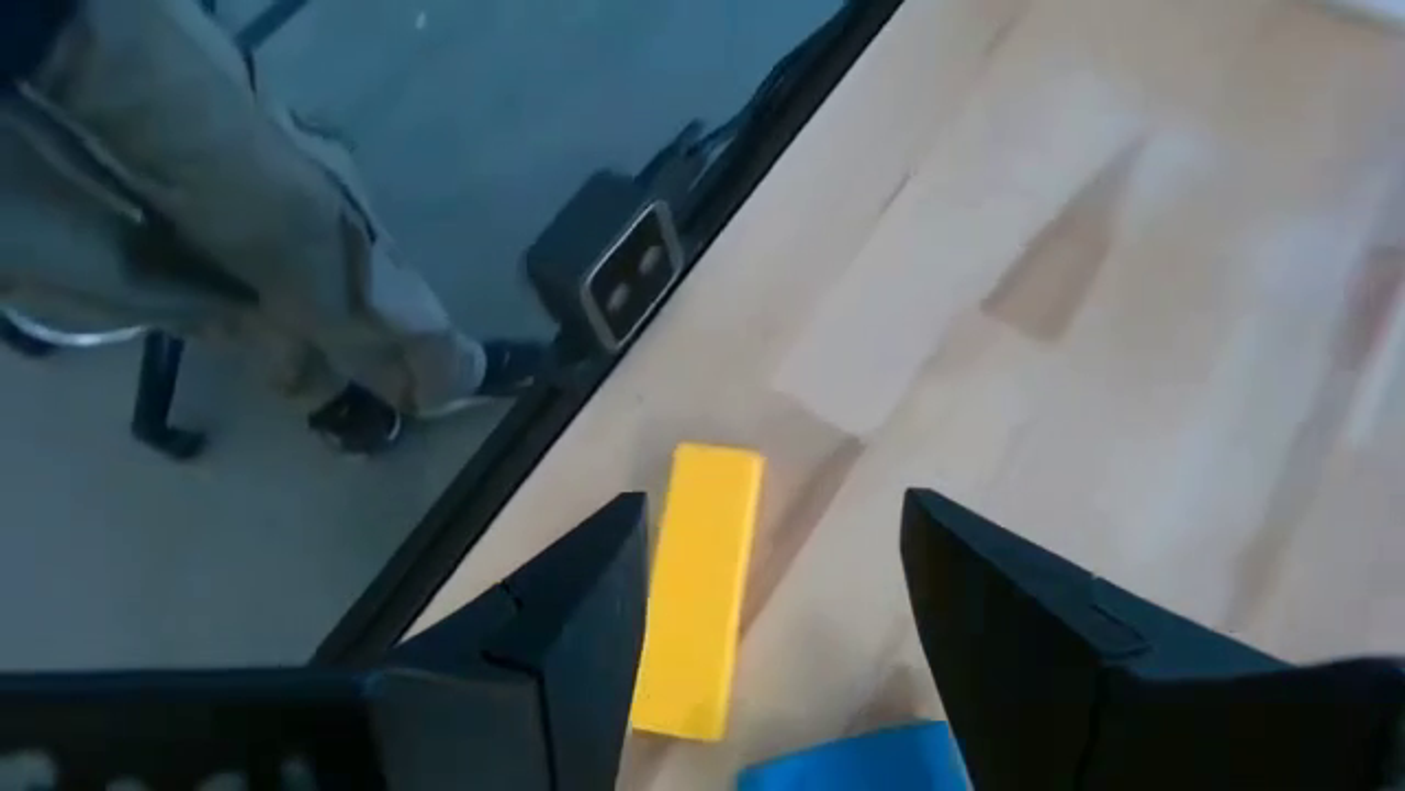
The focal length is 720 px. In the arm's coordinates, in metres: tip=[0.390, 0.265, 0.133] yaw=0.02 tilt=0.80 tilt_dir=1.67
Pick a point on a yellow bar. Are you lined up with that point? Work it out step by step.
Yellow bar: at (694, 587)
Spot straight below the gripper: (779, 630)
Error right in the image ≈ -0.027 m
Error up in the image ≈ 0.012 m
Image right, in the arm's axes = (cos(yaw), sin(yaw)) = (cos(0.02), sin(0.02)) = (1.000, 0.020)
Image up, in the arm's axes = (-sin(yaw), cos(yaw)) = (-0.020, 1.000)
Move = error right × image right + error up × image up = -0.027 × (1.000, 0.020) + 0.012 × (-0.020, 1.000) = (-0.027, 0.011) m
Goal = tip + move = (0.390, 0.265) + (-0.027, 0.011) = (0.363, 0.276) m
Length of the move = √((-0.027)² + 0.011²) = 0.029 m
Lined up (within 0.02 m)? 0.029 ≥ 0.02, so no
